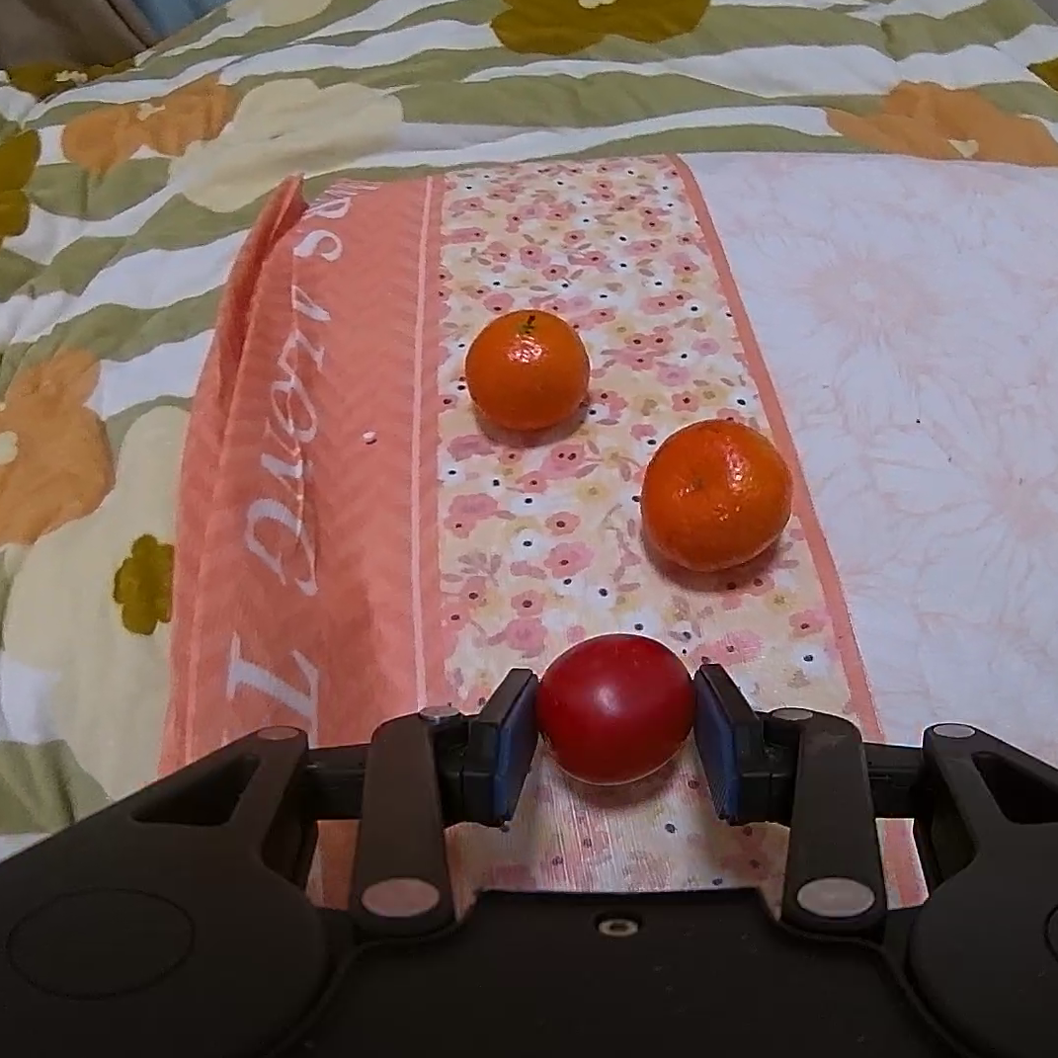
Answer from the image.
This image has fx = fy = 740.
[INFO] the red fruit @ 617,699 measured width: 3 cm
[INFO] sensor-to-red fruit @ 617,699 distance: 13 cm
